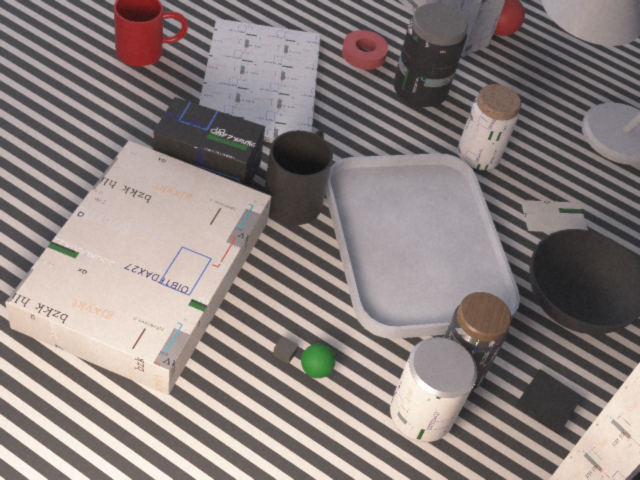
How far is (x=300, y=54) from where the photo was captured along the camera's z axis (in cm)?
143.1

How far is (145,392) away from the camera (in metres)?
1.060

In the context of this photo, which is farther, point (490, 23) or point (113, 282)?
point (490, 23)

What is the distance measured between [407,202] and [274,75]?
287 mm

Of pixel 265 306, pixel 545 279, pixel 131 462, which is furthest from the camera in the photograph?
pixel 545 279

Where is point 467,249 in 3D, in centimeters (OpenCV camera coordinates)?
(19.3, 1.2, 124.9)

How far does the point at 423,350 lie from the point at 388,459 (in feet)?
0.441

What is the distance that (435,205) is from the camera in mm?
1289

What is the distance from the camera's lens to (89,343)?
104.1cm

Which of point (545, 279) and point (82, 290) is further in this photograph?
point (545, 279)

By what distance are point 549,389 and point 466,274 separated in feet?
0.606

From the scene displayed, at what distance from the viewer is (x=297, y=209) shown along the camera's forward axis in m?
1.213

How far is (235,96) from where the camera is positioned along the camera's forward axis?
1.356 metres

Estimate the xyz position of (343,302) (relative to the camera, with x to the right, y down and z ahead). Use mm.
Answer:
(29, 77, 1173)

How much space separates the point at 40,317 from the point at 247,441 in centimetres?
26.4

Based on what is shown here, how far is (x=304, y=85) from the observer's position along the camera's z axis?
1.390m

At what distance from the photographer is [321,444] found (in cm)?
105.1
